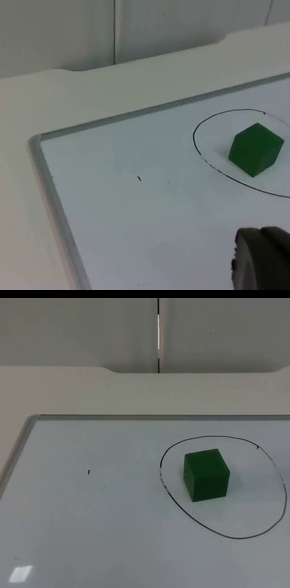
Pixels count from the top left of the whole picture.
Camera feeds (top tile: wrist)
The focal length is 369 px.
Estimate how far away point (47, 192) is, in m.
0.53
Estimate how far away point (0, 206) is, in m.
0.51
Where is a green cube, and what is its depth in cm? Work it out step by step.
Pixel: (255, 148)
Endpoints: (235, 136), (274, 162)
Apparent span = sqrt((274 - 235)^2 + (162 - 136)^2) = 47 px
True span: about 7.3 cm
Distance from the camera = focal length * true span / apparent span = 369 * 7.3 / 47 = 57.3 cm
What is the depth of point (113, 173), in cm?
55.6
